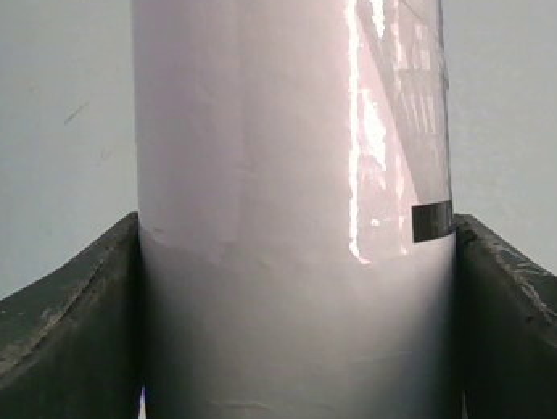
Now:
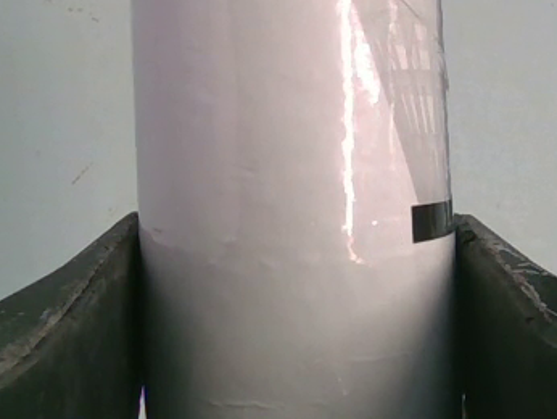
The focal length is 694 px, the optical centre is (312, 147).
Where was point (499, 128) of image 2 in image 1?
[500, 107]
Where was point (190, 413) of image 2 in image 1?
moved
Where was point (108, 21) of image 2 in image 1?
out of view
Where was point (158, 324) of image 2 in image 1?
on the gripper
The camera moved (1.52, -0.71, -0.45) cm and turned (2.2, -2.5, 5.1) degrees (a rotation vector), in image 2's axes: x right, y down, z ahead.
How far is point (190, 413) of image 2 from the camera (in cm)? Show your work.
In image 1: it moved, so can't triangulate
Depth ≈ 11.1 cm
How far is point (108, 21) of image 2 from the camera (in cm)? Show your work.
In image 1: out of view, so can't triangulate
Depth ≈ 40.7 cm
